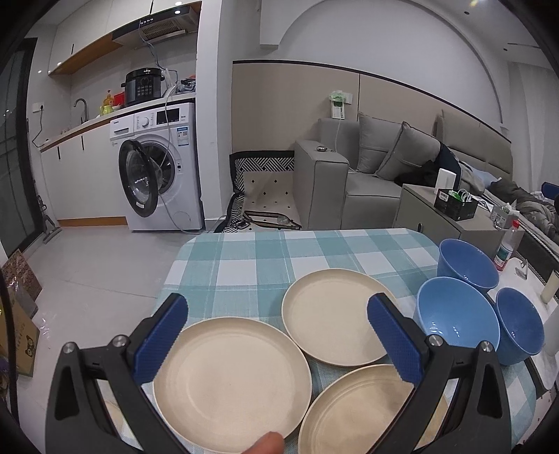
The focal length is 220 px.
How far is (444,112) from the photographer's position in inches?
54.22

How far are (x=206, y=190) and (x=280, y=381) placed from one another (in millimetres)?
1247

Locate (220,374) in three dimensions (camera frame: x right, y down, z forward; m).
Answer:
(-0.075, 0.186, 0.228)

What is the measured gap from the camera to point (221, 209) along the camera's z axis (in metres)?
1.373

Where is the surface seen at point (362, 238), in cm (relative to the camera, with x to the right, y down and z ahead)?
(22.2, 1.7, 53.4)

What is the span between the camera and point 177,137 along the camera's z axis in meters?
1.061

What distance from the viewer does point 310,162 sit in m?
1.057

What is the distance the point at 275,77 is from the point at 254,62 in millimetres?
219

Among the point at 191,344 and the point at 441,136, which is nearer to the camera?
the point at 191,344

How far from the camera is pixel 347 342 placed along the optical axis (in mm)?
282

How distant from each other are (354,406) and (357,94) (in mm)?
1945

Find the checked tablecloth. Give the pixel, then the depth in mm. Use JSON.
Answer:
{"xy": [280, 251], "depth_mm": 480}

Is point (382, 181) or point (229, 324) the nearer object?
point (229, 324)

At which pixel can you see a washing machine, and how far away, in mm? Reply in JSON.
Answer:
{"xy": [161, 168], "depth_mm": 1132}

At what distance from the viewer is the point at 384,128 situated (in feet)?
4.324

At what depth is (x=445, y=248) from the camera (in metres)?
0.368

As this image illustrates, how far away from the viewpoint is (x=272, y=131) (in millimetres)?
1612

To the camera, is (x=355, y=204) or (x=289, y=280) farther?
(x=355, y=204)

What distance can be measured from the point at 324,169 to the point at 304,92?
3.031 feet
